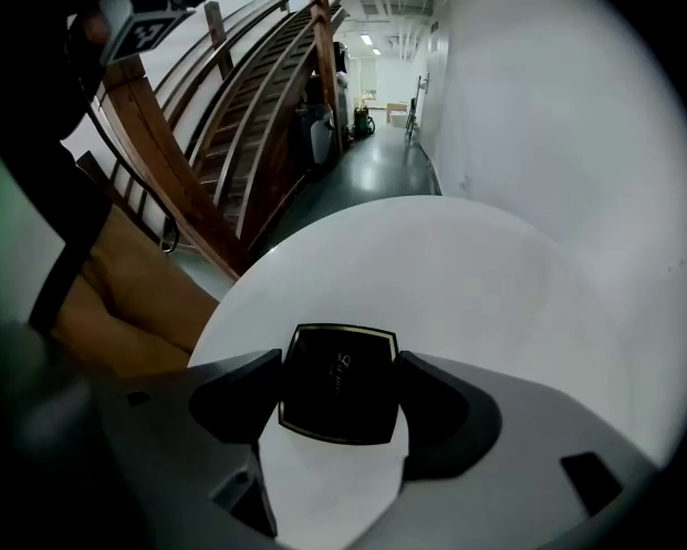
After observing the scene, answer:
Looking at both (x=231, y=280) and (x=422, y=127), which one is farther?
(x=422, y=127)

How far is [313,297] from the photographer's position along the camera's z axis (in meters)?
0.140

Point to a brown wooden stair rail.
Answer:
[207,138]

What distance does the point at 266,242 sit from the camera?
1.204 meters

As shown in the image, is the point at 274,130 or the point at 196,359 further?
the point at 274,130

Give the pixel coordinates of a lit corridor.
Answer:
(380,82)

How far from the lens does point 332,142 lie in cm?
166.1

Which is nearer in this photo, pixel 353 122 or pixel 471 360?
pixel 471 360

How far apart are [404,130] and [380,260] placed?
4.412 m

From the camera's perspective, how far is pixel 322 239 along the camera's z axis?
0.566 ft

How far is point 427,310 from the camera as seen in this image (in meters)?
0.127

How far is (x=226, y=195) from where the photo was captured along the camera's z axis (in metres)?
0.708

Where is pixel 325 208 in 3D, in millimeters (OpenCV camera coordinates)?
(-154, -584, 1411)

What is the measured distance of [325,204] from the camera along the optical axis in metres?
1.445

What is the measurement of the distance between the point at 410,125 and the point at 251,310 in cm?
385.2

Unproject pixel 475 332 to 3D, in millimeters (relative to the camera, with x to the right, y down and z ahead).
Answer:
(109, 48, 116)

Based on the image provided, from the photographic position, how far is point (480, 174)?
67.5 cm

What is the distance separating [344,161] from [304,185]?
2.504 ft

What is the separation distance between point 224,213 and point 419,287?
95.4 cm
